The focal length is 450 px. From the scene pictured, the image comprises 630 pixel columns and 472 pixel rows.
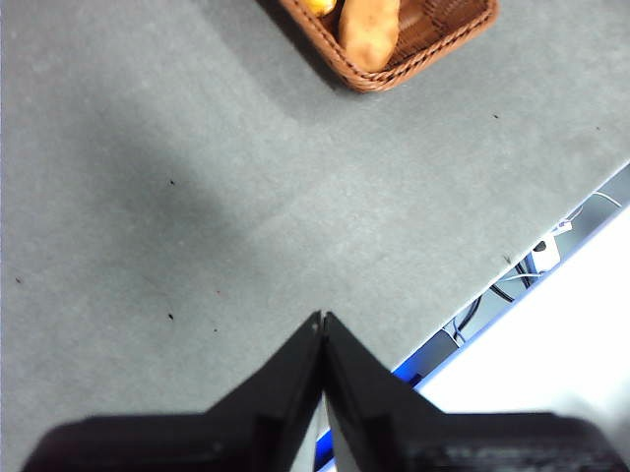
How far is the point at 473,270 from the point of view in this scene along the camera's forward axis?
43.6cm

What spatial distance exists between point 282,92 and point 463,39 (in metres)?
0.186

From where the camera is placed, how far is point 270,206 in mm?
422

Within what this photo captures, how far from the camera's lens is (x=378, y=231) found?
433 mm

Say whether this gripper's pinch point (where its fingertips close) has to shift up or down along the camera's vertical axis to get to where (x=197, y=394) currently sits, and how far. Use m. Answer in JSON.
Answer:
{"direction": "down", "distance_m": 0.102}

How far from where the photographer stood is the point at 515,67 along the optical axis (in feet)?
1.719

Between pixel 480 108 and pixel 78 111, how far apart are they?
41.2cm

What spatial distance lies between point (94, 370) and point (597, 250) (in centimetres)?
49.0

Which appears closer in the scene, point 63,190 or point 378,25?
point 63,190

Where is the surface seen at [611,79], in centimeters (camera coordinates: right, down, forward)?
(35.1, -19.1, 54.3)

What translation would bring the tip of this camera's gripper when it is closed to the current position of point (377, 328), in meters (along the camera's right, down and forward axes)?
(0.050, 0.057, 0.271)

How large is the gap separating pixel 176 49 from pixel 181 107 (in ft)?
0.225

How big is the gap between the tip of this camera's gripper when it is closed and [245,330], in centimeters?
26.6

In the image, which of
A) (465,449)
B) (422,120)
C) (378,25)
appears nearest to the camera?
(465,449)

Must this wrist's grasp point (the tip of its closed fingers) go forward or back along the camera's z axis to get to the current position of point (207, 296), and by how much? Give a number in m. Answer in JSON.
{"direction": "forward", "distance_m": 0.255}

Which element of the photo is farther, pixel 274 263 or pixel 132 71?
pixel 132 71

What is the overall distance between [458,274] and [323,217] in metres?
0.142

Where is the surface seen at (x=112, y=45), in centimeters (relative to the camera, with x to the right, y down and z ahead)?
(-20.9, -19.1, 44.9)

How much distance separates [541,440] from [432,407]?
0.029m

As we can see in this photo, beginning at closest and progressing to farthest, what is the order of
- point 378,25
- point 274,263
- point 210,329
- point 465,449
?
point 465,449 < point 210,329 < point 274,263 < point 378,25

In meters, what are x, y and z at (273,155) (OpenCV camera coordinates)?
(-0.048, -0.080, 0.439)

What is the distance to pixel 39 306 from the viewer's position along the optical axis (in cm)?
36.5

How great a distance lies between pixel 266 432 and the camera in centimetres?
6.2

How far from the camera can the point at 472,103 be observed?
49.7 centimetres

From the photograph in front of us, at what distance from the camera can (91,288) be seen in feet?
1.230

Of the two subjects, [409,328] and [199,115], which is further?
[199,115]

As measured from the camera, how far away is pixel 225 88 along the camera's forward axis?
45.4 centimetres
